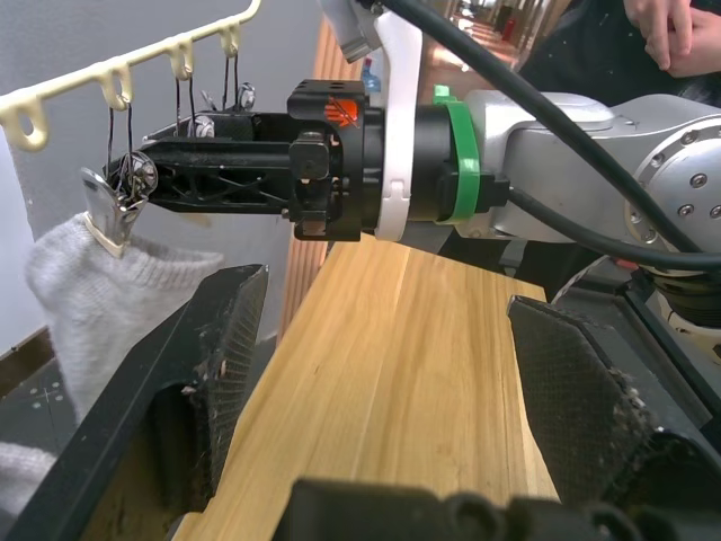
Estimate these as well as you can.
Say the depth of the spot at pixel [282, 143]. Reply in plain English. Estimated at 5.8 inches.
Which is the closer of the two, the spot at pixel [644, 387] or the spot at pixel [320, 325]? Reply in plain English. The spot at pixel [644, 387] is in front.
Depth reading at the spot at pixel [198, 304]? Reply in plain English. Roughly 3.0 inches from the viewpoint.
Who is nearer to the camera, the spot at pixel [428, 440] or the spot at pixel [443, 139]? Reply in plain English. The spot at pixel [443, 139] is closer.
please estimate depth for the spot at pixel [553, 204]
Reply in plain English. Roughly 6.4 inches from the viewpoint.
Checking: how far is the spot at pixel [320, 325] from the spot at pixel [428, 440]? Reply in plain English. It's about 5.2 inches.
